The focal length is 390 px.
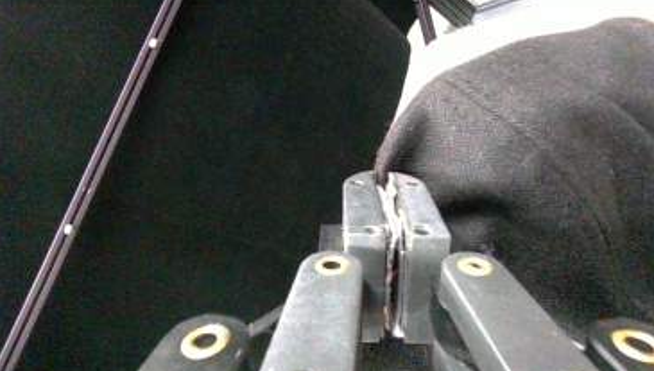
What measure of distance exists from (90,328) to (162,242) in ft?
0.95

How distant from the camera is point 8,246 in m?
0.99

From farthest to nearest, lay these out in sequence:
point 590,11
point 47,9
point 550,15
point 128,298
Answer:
point 128,298
point 47,9
point 550,15
point 590,11

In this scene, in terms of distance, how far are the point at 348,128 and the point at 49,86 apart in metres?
0.88

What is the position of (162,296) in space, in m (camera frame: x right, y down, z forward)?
(-0.488, 0.330, 1.185)

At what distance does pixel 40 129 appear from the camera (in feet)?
3.25

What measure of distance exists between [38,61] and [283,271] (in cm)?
90.0

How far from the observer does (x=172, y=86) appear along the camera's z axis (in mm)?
1119

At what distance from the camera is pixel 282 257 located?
4.424 ft

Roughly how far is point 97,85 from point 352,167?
82.2 cm

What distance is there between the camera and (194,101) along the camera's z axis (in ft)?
3.78

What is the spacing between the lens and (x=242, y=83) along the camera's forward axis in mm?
1212

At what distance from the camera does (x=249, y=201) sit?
1.27 m

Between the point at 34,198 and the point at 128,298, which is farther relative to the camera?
the point at 128,298

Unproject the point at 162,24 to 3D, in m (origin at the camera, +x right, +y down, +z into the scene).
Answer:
(-0.448, -0.440, 1.073)

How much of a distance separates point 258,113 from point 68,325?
787 mm

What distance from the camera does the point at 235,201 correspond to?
1.25 meters

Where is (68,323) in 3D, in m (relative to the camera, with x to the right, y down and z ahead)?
(-0.691, 0.371, 1.082)

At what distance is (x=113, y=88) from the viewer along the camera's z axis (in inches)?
41.28

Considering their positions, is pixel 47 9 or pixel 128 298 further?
pixel 128 298

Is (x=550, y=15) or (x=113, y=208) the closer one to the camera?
(x=550, y=15)

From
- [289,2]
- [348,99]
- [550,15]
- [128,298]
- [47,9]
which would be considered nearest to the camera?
[550,15]

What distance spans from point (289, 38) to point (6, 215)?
0.90 metres
